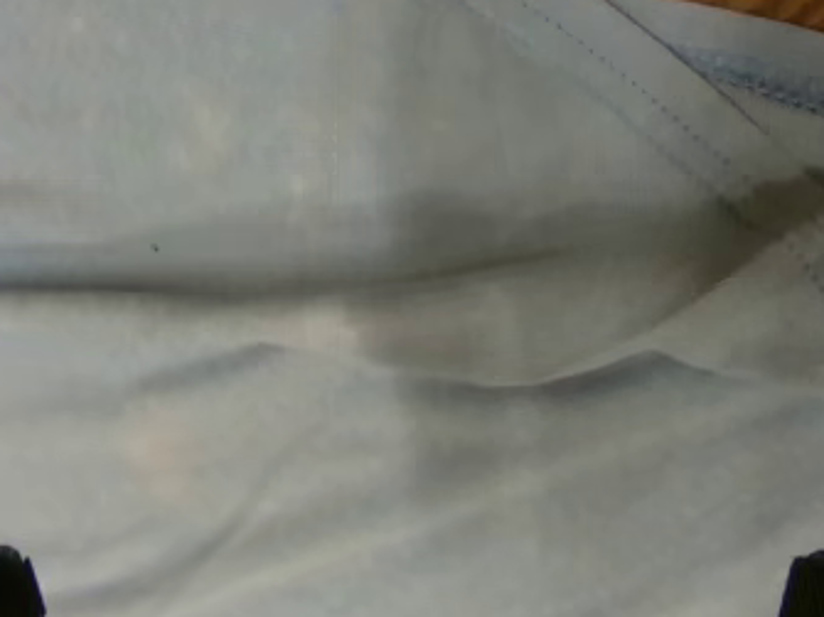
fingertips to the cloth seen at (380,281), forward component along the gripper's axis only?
4.2 inches
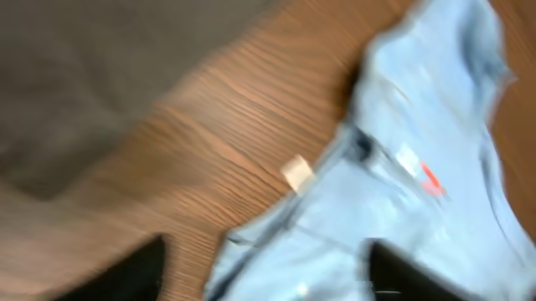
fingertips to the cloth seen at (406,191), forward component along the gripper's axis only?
8.5 inches
